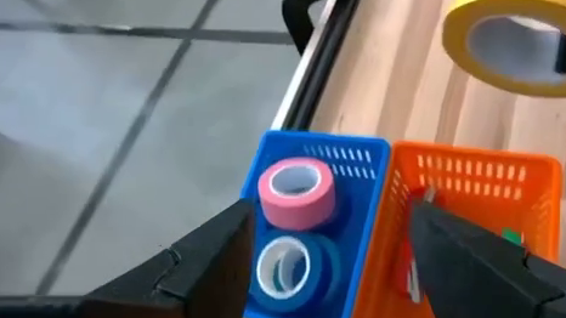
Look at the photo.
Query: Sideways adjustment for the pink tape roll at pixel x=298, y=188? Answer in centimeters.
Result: Maybe 1.3 centimeters left.
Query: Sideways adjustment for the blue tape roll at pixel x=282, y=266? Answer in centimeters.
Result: Maybe 2.4 centimeters left.
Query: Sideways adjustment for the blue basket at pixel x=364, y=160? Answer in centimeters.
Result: Maybe 4.3 centimeters right.
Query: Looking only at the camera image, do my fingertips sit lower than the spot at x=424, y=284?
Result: No.
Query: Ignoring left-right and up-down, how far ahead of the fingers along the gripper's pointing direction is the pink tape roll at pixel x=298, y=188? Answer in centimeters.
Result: 20.4 centimeters.
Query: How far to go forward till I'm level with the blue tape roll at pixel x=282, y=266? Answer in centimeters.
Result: Around 15.1 centimeters to go.
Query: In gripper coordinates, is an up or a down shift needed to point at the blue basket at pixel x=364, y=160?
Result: Move down.
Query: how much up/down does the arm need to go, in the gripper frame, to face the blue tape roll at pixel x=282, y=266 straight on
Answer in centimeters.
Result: 12.1 centimeters down.
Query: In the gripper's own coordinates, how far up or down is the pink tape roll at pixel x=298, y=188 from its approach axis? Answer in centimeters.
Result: Move the gripper 8.1 centimeters down.
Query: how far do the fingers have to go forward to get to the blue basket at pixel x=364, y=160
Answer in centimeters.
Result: 21.1 centimeters along the approach axis.
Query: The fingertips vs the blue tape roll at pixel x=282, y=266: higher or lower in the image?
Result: The fingertips are higher in the image.
